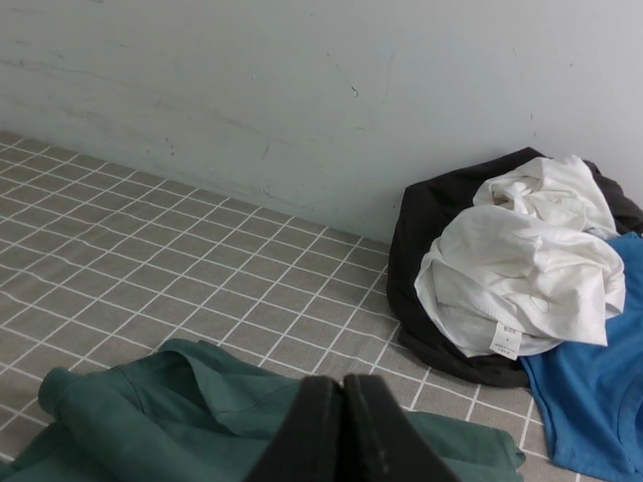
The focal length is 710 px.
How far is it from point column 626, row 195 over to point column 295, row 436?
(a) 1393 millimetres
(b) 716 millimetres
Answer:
b
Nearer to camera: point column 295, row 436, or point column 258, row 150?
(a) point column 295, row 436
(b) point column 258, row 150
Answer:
a
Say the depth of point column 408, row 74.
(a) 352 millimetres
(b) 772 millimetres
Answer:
b
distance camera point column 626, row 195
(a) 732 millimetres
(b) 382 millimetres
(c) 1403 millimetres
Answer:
a
